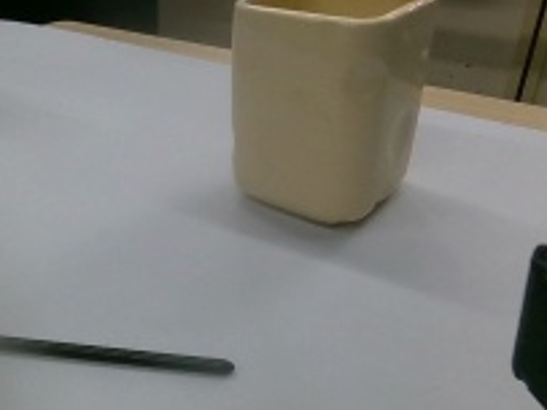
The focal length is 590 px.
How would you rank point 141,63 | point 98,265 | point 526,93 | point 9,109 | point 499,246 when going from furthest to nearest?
point 526,93, point 141,63, point 9,109, point 499,246, point 98,265

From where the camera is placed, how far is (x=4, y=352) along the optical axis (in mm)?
230

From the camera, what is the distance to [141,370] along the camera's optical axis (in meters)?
0.23

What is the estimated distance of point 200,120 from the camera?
0.44m

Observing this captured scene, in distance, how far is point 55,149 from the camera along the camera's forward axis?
0.39m

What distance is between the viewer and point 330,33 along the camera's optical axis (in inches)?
10.47

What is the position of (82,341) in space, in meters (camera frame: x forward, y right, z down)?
(0.238, -0.082, 0.058)

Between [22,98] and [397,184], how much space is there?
31.4 centimetres

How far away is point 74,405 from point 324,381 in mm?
97

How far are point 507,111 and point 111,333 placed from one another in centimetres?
39.1

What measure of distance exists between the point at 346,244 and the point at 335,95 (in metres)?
0.08

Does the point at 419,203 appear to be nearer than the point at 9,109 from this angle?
Yes

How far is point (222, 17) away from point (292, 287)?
5.284ft

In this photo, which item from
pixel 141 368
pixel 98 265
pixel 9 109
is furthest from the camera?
pixel 9 109

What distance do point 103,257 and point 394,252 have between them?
0.15m

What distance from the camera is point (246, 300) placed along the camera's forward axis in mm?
267

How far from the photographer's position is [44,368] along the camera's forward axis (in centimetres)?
22.4

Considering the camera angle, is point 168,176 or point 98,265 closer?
point 98,265

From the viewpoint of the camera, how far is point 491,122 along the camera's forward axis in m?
0.45

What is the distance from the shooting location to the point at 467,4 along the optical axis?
1460mm

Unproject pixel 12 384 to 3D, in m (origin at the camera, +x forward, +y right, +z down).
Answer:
(0.216, -0.103, 0.071)

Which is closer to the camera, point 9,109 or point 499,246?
point 499,246

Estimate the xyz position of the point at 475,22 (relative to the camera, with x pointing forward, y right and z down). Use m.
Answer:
(1.472, 0.461, -0.424)
